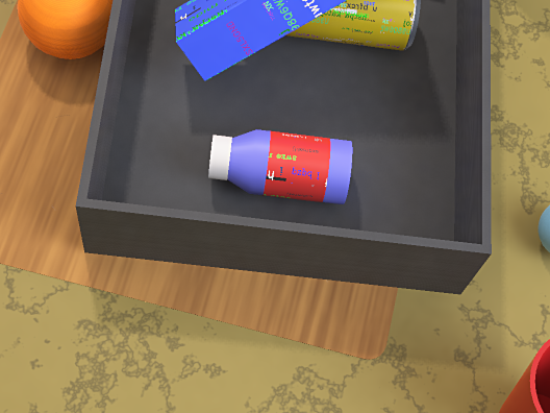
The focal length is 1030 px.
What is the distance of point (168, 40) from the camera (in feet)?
2.53

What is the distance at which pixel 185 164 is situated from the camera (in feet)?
2.40

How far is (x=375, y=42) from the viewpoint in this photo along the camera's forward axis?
76.0 centimetres

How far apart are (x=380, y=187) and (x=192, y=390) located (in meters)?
0.20

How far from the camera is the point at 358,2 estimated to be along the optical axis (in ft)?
2.43

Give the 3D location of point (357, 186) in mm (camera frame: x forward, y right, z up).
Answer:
(736, 59, 15)

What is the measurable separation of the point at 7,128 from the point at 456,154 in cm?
32.3

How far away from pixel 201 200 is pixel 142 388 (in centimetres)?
13.8

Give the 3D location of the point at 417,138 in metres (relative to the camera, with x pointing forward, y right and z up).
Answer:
(0.757, 0.105, 0.050)

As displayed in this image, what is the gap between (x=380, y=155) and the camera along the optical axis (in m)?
0.75

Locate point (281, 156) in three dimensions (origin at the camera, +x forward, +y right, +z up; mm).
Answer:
(690, 5, 33)

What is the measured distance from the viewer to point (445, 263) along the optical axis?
66.3 cm

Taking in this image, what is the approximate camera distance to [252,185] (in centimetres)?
69.6

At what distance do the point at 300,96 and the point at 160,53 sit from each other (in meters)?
0.11

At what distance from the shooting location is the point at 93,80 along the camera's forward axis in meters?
0.76

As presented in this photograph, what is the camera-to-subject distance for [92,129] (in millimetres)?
654
